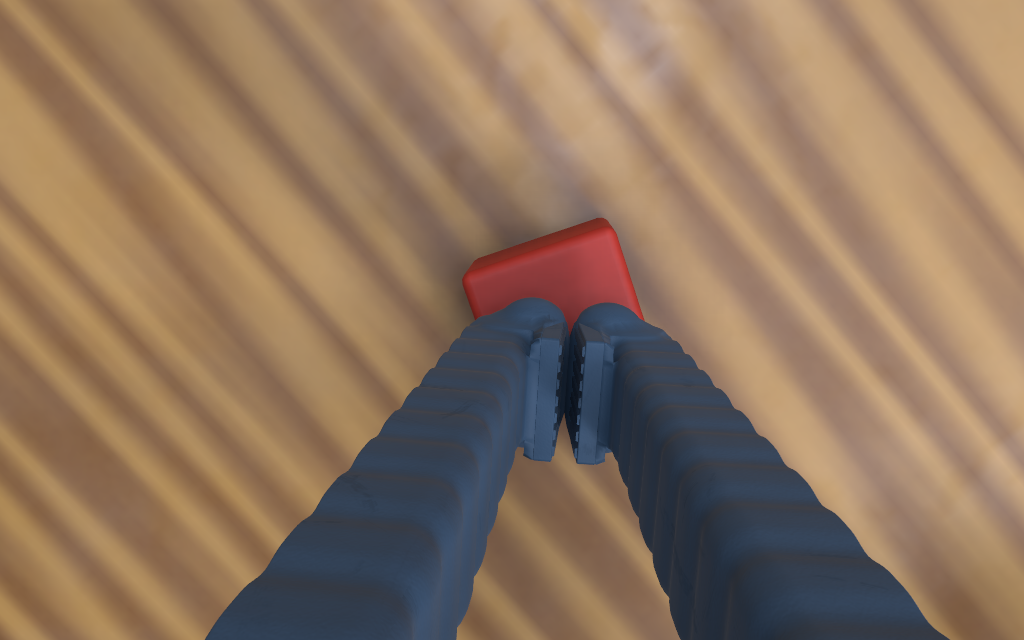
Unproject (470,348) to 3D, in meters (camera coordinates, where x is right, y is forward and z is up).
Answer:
(-0.012, 0.258, -0.008)

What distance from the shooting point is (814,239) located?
1.234ft

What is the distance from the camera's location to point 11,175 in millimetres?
387

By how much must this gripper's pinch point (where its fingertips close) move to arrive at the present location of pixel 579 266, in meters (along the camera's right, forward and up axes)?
(0.006, 0.030, 0.038)

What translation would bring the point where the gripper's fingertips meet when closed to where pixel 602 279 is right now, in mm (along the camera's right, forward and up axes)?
(15, 31, 33)

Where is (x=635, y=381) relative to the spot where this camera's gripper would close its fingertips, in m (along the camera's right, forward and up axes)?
(0.014, -0.064, 0.002)

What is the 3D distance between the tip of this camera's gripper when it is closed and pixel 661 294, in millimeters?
97

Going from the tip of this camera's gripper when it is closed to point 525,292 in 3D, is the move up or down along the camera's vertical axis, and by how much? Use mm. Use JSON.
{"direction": "up", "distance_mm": 29}

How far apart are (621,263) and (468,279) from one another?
0.185 ft

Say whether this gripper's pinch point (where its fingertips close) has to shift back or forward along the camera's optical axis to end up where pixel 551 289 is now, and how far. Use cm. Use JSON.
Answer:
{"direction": "forward", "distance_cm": 3.3}

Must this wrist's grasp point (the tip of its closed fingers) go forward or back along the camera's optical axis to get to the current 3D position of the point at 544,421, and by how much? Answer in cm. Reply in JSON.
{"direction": "back", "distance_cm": 3.2}

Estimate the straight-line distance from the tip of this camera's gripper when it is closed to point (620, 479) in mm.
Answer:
114

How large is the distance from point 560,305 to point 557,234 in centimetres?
3.9

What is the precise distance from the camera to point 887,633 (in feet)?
0.362

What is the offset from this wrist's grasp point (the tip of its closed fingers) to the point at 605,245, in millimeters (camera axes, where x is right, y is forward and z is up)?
(16, 29, 46)

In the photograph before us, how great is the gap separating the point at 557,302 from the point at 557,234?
0.127 feet

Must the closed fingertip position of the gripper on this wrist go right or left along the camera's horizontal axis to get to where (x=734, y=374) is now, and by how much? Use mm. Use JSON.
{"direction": "right", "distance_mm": 77}

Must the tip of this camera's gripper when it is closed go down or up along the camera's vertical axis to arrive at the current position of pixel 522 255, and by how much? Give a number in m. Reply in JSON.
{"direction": "up", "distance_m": 0.042}

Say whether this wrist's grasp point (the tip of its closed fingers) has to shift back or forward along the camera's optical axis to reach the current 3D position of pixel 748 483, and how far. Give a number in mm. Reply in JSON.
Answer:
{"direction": "back", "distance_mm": 142}

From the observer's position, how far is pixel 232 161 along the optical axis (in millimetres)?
381
